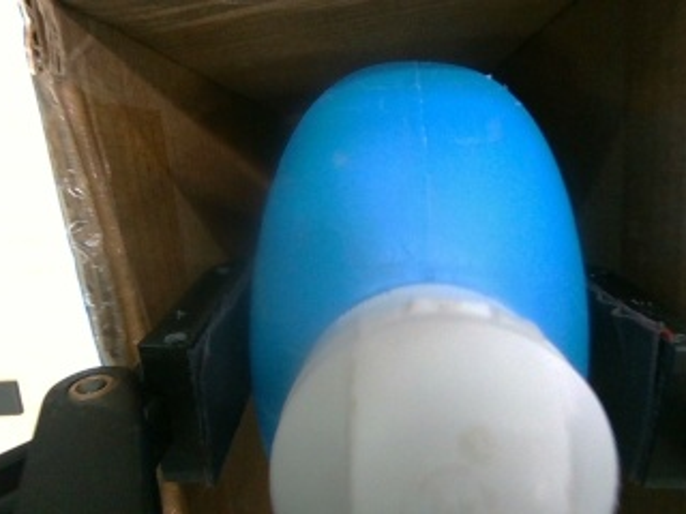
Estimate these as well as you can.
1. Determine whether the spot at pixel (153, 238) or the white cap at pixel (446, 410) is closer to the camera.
In the comparison between the spot at pixel (153, 238) and the white cap at pixel (446, 410), the closer to the camera is the white cap at pixel (446, 410).
